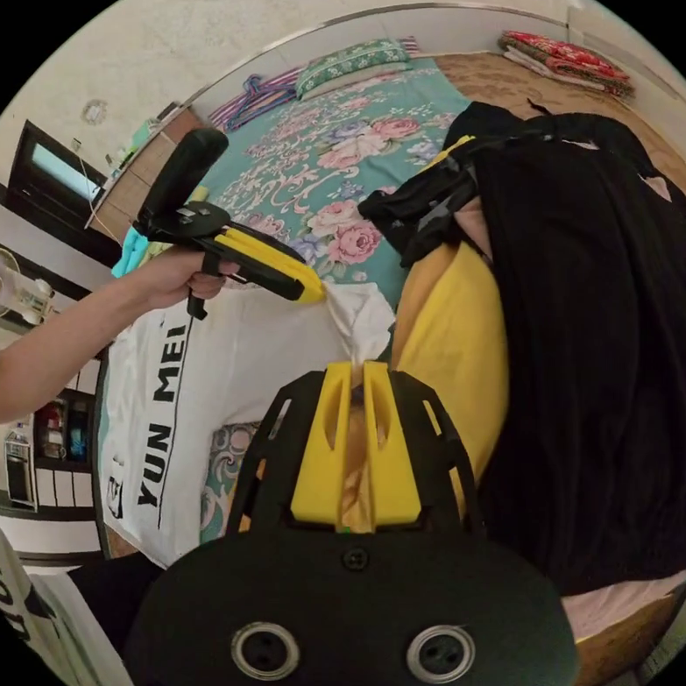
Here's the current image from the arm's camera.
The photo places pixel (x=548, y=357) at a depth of 13 centimetres.
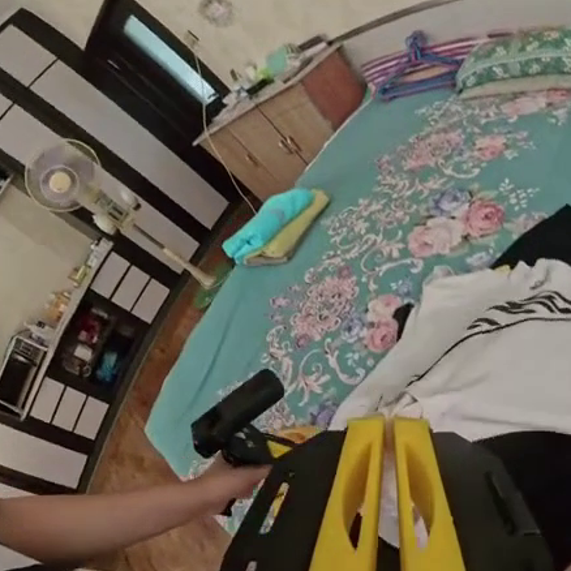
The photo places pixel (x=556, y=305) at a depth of 56 centimetres.
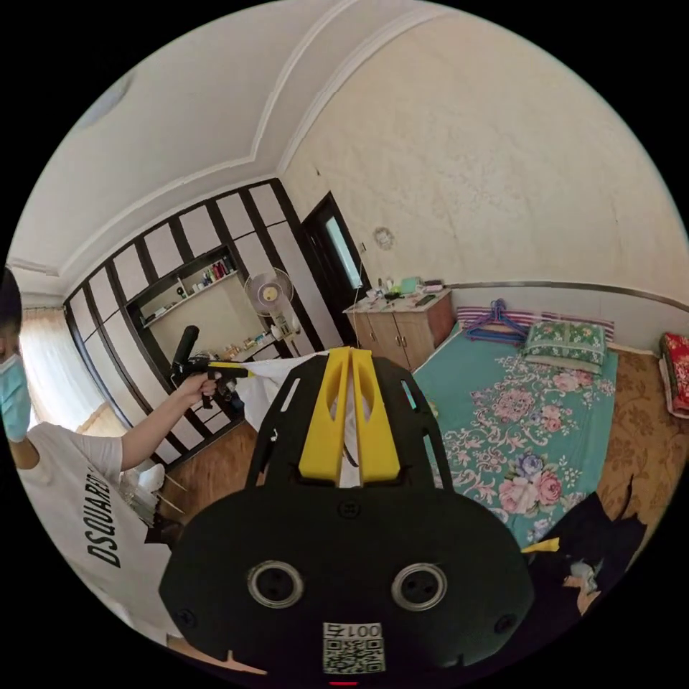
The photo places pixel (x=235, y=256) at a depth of 262 centimetres.
